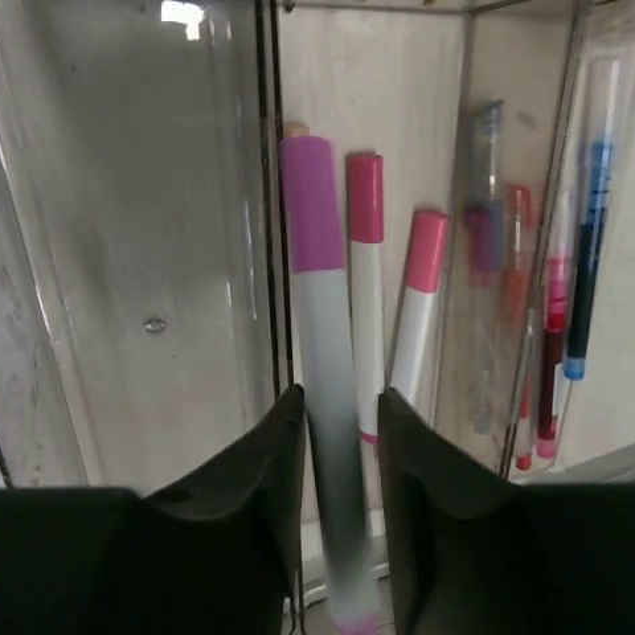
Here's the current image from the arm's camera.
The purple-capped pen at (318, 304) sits 0.041 m from the gripper's fingertips.
